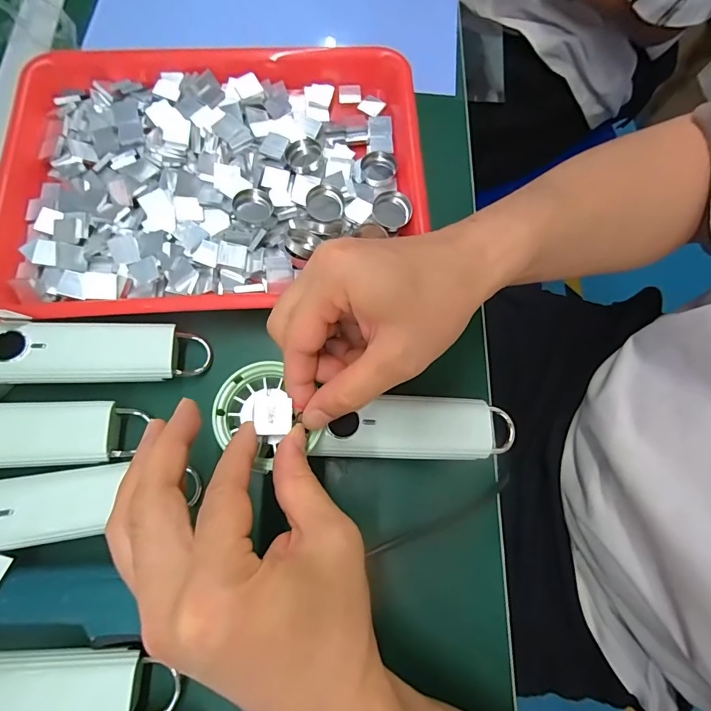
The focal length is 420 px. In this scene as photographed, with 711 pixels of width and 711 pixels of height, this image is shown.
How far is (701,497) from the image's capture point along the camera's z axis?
0.264 m

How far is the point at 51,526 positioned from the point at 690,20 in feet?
2.243

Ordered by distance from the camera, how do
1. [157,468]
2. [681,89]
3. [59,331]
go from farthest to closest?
[681,89] → [59,331] → [157,468]

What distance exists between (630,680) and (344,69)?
1.962 feet

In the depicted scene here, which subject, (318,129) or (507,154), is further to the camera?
(507,154)

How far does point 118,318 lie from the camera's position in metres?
0.293

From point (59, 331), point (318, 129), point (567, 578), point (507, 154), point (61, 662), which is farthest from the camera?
point (507, 154)

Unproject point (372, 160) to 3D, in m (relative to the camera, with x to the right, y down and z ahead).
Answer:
(0.014, -0.164, 0.353)

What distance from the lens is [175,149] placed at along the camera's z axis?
35.1 cm

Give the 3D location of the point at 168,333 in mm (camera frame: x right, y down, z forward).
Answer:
(-132, -15, 295)

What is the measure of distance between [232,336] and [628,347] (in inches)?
12.55

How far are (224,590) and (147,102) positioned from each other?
397 mm

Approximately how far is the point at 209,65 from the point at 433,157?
214 millimetres

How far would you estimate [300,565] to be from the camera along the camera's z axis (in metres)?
0.165

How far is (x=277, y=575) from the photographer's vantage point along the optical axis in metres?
0.158

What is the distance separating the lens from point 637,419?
32.0 centimetres

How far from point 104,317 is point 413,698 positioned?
291mm

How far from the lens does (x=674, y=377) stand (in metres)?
0.300

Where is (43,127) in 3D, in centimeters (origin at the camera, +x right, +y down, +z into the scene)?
(-26.7, -19.5, 36.2)

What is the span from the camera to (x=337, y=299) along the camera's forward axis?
0.203m

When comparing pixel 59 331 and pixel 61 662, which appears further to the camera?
pixel 59 331

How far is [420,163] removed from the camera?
335mm

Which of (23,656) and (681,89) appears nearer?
(23,656)
